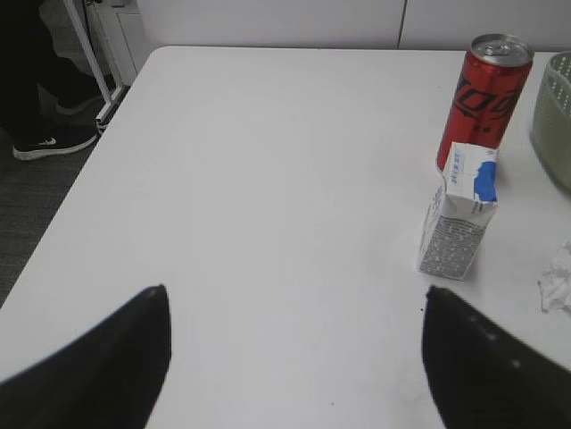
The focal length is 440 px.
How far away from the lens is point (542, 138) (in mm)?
496

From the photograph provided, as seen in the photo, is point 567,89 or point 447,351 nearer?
point 447,351

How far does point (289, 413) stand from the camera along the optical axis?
1.061ft

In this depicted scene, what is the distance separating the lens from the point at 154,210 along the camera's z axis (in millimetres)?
466

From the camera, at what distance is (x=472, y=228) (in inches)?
13.85

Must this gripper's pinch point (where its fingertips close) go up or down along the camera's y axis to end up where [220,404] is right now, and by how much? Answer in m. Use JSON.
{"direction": "down", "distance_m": 0.121}

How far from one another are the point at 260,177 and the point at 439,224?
21.1 cm

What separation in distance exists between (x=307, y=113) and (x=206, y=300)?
0.297m

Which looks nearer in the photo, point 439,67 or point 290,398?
point 290,398

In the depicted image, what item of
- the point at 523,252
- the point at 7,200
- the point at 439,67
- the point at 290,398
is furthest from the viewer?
the point at 7,200

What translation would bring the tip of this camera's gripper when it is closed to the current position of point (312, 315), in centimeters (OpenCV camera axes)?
(2.1, 6.6, 25.5)

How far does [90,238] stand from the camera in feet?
1.458

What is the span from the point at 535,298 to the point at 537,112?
23.5cm

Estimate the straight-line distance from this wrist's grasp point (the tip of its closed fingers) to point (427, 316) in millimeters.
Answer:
35

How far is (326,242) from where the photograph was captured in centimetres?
42.7

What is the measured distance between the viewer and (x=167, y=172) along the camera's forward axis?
1.664 feet

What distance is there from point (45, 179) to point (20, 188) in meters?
0.085

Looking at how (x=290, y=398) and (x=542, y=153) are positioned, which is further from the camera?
(x=542, y=153)

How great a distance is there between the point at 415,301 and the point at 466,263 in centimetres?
5.5

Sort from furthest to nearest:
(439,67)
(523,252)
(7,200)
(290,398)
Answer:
(7,200) > (439,67) > (523,252) > (290,398)

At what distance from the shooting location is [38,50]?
5.207 feet

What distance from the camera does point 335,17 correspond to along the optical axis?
690mm

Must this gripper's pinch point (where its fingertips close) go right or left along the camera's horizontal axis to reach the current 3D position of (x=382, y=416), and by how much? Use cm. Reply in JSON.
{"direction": "right", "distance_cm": 6.7}

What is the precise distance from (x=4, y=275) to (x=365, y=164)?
50.20 inches

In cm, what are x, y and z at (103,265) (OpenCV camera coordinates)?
(-17.3, 6.3, 42.1)

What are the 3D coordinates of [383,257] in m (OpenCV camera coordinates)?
(0.092, 0.054, 0.412)

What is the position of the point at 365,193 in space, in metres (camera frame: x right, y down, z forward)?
(0.086, -0.007, 0.473)
